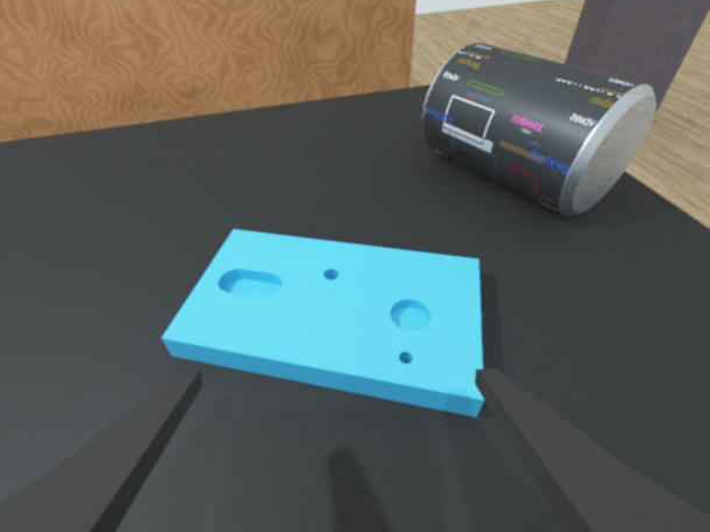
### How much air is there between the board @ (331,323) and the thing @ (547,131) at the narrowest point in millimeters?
60

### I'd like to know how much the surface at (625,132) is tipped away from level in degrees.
90

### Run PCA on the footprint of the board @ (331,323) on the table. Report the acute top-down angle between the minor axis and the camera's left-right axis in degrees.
78

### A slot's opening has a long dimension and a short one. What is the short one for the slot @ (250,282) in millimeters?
16

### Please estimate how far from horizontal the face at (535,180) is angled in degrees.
76

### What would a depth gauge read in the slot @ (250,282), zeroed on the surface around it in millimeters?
7

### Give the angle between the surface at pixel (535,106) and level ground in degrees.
48

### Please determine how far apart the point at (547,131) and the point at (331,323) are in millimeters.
148

